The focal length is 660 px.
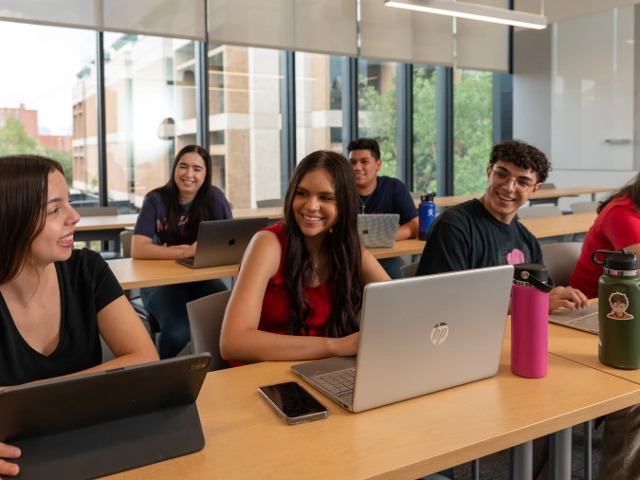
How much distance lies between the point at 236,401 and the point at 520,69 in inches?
306

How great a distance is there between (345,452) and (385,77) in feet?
22.3

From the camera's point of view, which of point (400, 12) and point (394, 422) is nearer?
point (394, 422)

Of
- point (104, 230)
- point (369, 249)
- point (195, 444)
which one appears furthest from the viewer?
point (104, 230)

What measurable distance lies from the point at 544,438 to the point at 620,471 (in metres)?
0.23

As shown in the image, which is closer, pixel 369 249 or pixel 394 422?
pixel 394 422

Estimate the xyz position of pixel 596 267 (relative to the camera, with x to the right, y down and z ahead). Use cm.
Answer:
(101, 10, 240)

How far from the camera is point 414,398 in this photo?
4.38 feet

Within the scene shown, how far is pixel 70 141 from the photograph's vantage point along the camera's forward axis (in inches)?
231

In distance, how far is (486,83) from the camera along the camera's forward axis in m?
8.33

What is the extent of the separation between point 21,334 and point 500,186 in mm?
1480

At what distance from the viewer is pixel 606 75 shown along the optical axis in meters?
7.30

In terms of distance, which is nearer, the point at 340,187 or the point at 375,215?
the point at 340,187

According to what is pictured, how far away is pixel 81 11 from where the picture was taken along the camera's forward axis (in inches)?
224

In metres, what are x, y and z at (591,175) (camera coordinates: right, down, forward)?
(3.11, -0.73, 7.57)

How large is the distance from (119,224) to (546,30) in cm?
578

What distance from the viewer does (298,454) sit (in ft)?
3.62

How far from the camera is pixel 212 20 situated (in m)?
6.26

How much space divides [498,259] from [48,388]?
158 centimetres

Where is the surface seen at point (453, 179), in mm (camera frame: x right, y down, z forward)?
(1646, -739, 8158)

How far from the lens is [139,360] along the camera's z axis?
144 cm

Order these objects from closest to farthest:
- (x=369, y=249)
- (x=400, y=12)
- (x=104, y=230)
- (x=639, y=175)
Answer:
(x=639, y=175), (x=369, y=249), (x=104, y=230), (x=400, y=12)

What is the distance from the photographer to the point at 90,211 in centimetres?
504
